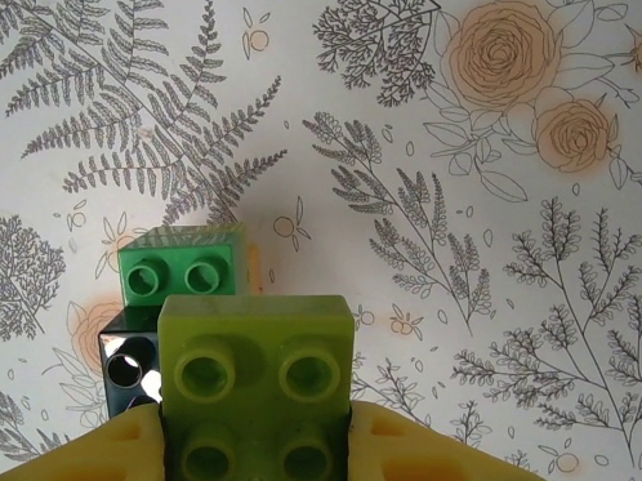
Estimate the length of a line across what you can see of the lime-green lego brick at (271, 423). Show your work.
Physical span ≈ 3.1 cm
Edge pixels: (164, 423), (347, 423)
Span in pixels = 347 − 164 = 183 px
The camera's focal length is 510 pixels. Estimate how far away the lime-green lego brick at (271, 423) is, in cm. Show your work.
Distance = focal length × physical span ÷ span in pixels = 510 × 3.1 ÷ 183 = 8.6 cm
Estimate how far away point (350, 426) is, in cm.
8.3
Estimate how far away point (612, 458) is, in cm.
21.3
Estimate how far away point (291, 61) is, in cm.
19.4
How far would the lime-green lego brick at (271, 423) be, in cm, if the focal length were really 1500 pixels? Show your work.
Distance = focal length × physical span ÷ span in pixels = 1500 × 3.1 ÷ 183 = 25.4 cm
